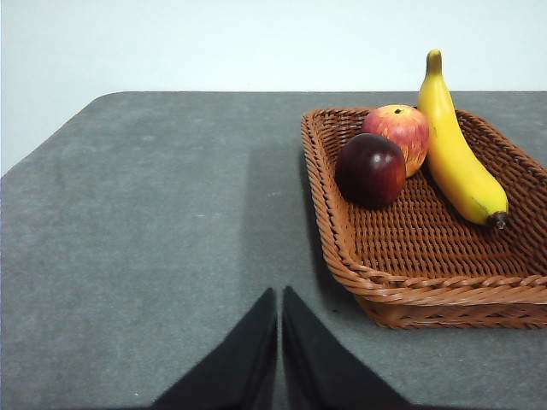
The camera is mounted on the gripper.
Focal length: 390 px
What's the distance to the banana at <453, 149> from the camera position (meters)? around 0.371 metres
What's the distance to the dark red-purple fruit at <369, 169> from the camera position (meters)? around 0.332 metres
What's the distance to the point at <61, 273> from the camera position (meters)? around 0.297 metres
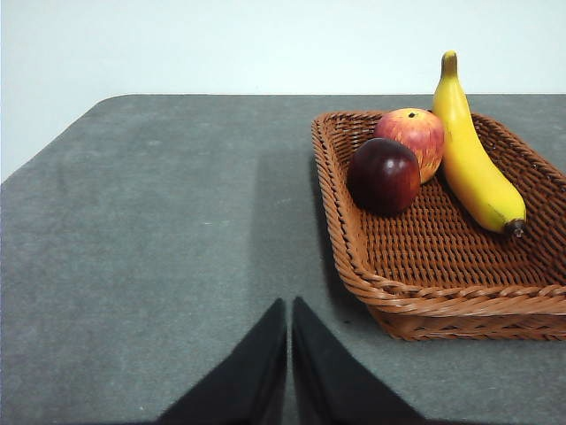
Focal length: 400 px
What's the distance to the red apple at <412, 138> from the camera position (meters)? around 0.367 metres
What's the distance to the yellow banana at <474, 164> from the camera position (meters)? around 0.362 metres
What's the distance to the point at <512, 253> from the camera position (meters)? around 0.318 metres
